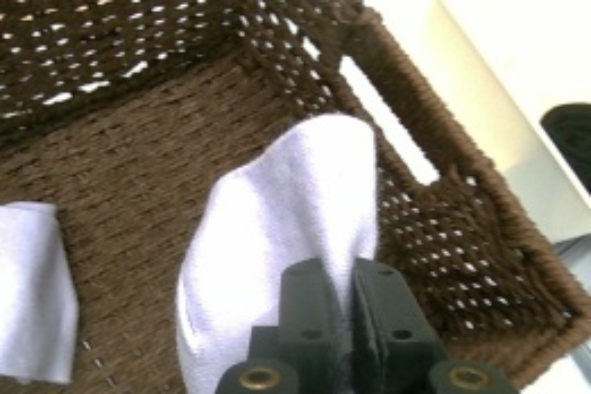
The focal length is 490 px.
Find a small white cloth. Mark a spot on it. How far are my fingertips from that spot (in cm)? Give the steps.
Where the fingertips would meet: pixel (332, 302), depth ≈ 11.4 cm
Small white cloth: pixel (14, 297), depth ≈ 22.7 cm
Forward = object depth - fingertip depth = 22.7 - 11.4 = 11.3 cm
Right of the fingertips ≈ -13.8 cm
Down from the fingertips ≈ 0.6 cm
Distance = √(forward² + right² + down²) = √(11.3² + (-13.8)² + 0.6²) = 17.8 cm
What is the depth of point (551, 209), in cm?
30.4
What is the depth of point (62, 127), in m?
0.294
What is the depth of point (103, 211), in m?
0.289
